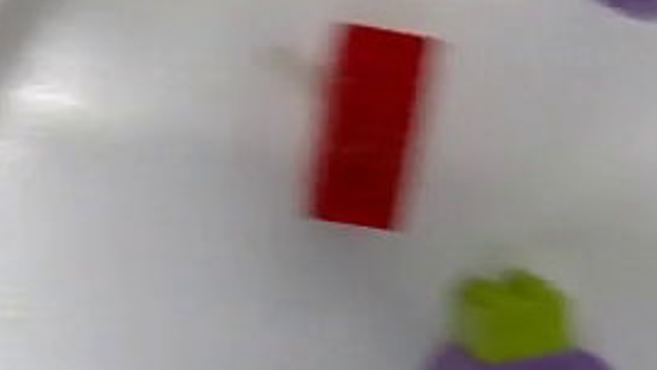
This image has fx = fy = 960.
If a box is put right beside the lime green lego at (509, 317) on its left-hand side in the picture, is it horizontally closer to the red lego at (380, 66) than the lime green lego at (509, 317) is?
Yes
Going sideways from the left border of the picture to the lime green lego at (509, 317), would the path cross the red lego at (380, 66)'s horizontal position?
Yes
